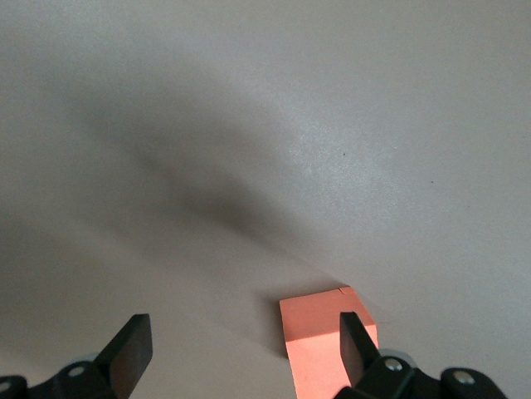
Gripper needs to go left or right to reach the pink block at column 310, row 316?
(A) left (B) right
(B)
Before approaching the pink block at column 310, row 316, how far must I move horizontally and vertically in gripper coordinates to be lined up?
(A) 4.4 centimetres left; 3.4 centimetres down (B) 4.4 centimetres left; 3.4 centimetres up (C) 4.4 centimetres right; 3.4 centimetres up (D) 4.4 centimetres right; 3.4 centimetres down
(D)
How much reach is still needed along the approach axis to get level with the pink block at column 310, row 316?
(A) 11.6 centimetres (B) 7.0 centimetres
(B)
